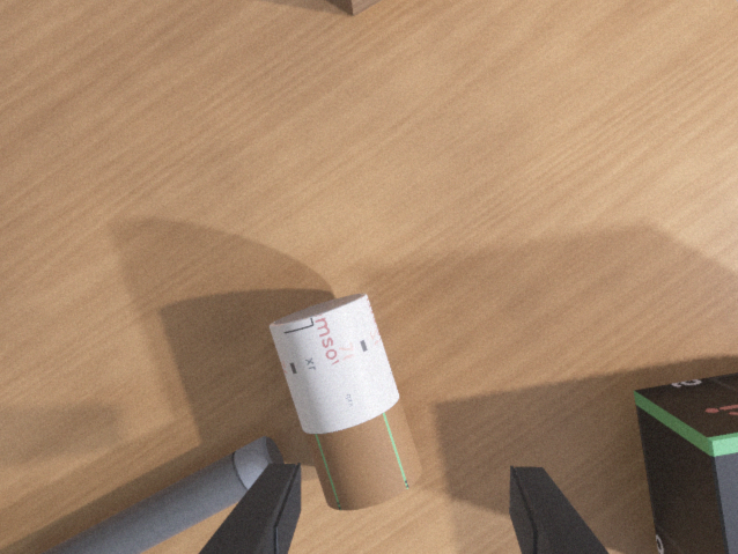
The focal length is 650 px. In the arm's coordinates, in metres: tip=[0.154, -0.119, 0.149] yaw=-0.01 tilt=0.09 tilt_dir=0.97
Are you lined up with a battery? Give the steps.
Battery: at (347, 403)
Going straight down, the gripper lands at: (397, 423)
Error right in the image ~ -0.015 m
Error up in the image ~ 0.008 m
Image right, in the arm's axes = (cos(yaw), sin(yaw)) = (cos(-0.01), sin(-0.01)) = (1.000, -0.010)
Image up, in the arm's axes = (-sin(yaw), cos(yaw)) = (0.010, 1.000)
Move = error right * image right + error up * image up = -0.015 * (1.000, -0.010) + 0.008 * (0.010, 1.000) = (-0.015, 0.008) m
Goal = tip + move = (0.154, -0.119) + (-0.015, 0.008) = (0.139, -0.111) m
Distance to move = sqrt((-0.015)**2 + 0.008**2) = 0.017 m
Lined up (within 0.02 m)? 0.017 < 0.02, so yes
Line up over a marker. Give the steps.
Marker: at (176, 504)
Going straight down, the gripper lands at: (397, 423)
Error right in the image ~ -0.072 m
Error up in the image ~ -0.031 m
Image right, in the arm's axes = (cos(yaw), sin(yaw)) = (cos(-0.01), sin(-0.01)) = (1.000, -0.010)
Image up, in the arm's axes = (-sin(yaw), cos(yaw)) = (0.010, 1.000)
Move = error right * image right + error up * image up = -0.072 * (1.000, -0.010) + (-0.031) * (0.010, 1.000) = (-0.072, -0.030) m
Goal = tip + move = (0.154, -0.119) + (-0.072, -0.030) = (0.082, -0.149) m
Distance to move = sqrt((-0.072)**2 + (-0.030)**2) = 0.078 m
Lined up to begin with (within 0.02 m)? 0.078 >= 0.02, so no
